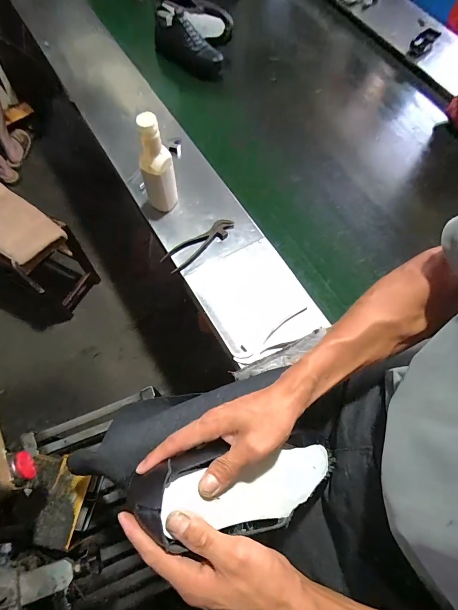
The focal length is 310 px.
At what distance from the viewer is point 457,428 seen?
0.867 ft

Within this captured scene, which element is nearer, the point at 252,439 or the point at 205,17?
the point at 252,439

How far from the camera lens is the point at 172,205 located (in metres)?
0.803

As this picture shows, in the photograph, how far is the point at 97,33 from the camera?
1153 millimetres

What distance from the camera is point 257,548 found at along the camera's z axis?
0.241m

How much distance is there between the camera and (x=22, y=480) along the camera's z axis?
1.899ft

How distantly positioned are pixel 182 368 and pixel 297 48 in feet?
4.019

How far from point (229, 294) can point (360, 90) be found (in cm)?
90.6

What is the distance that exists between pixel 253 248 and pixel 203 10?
0.812 metres

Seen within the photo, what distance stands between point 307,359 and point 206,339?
3.566 feet

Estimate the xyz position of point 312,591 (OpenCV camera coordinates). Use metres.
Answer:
(0.074, 0.255, 0.240)

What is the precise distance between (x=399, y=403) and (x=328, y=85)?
118.2 centimetres

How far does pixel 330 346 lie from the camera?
331 millimetres

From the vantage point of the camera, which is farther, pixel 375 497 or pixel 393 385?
pixel 393 385

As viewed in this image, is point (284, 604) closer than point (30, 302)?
Yes

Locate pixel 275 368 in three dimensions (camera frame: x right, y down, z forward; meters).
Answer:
(0.086, 0.128, 0.580)

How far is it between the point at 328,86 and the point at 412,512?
4.203ft

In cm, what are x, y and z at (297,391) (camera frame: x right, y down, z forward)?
(6.7, 9.0, 30.3)

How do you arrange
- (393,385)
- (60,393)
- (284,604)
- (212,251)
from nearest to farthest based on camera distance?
(284,604), (393,385), (212,251), (60,393)

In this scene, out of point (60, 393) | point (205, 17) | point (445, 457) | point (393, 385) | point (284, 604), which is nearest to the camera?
point (284, 604)

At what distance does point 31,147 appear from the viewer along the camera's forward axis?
2005 millimetres

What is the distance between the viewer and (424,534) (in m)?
0.242

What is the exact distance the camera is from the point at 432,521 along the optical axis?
0.794 ft
